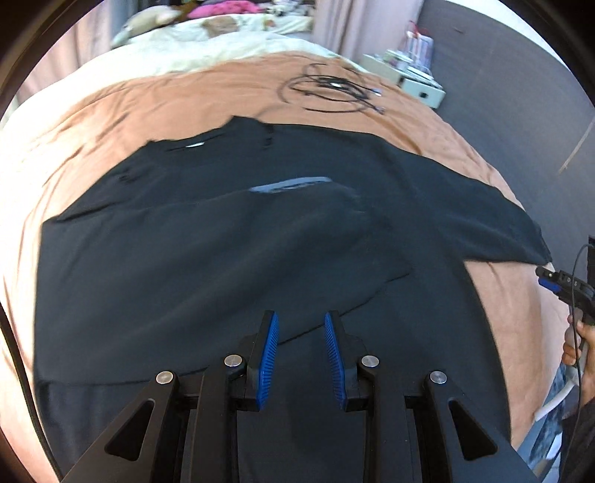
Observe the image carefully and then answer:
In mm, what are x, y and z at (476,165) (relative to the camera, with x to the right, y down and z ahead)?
(441, -227, 398)

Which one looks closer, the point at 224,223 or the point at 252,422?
the point at 252,422

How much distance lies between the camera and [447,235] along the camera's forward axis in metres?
0.263

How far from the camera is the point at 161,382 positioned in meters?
0.061

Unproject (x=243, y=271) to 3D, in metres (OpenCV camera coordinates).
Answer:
(-0.049, 0.013, 0.203)

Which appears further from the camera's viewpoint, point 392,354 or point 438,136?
point 438,136

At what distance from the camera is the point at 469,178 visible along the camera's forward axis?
14.02 inches

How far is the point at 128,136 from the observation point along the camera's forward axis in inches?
12.61

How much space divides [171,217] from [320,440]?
10.54 inches

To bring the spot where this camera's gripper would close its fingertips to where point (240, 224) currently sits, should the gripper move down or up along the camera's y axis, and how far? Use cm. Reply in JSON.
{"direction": "up", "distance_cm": 6.9}

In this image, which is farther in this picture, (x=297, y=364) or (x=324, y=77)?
(x=324, y=77)

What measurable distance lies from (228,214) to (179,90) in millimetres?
464

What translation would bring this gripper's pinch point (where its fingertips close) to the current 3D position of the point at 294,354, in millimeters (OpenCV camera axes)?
(-2, 45, 46)

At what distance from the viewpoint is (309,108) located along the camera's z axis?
39.1 cm

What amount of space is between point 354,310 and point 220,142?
30.4 centimetres

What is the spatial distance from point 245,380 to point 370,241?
0.199m

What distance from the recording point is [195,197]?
249 mm

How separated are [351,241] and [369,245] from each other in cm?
2.0

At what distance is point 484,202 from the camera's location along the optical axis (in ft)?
1.068

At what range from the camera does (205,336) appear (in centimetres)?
17.2

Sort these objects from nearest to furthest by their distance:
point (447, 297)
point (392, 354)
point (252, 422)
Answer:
point (252, 422), point (392, 354), point (447, 297)

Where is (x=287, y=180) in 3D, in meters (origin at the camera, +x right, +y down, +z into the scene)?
(-0.012, -0.097, 0.277)

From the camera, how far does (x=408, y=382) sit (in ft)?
0.220

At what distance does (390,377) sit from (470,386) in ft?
0.700

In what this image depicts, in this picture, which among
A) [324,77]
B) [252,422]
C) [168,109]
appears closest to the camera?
[252,422]

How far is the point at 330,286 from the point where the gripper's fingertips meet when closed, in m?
0.081

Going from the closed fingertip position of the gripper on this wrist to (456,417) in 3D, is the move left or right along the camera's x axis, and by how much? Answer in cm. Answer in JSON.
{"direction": "right", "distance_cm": 5.2}
